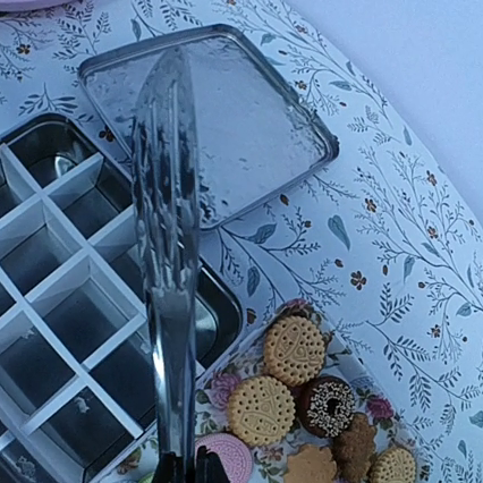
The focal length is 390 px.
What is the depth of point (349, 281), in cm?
30.1
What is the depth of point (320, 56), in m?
0.387
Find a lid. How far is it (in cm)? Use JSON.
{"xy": [240, 113], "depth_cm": 31.9}
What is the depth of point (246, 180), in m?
0.299
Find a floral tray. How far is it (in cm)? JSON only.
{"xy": [220, 389], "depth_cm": 24.6}
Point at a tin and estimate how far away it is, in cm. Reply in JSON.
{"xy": [36, 369], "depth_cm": 22.1}
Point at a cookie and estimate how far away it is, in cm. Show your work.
Position in the image: (291, 352)
Edge pixels: (294, 314), (294, 386)
Size in pixels = 386 - 314 = 72 px
Physical size ≈ 5.0 cm
Distance from the camera = focal length * physical size / size in pixels = 390 * 5.0 / 72 = 27.1 cm
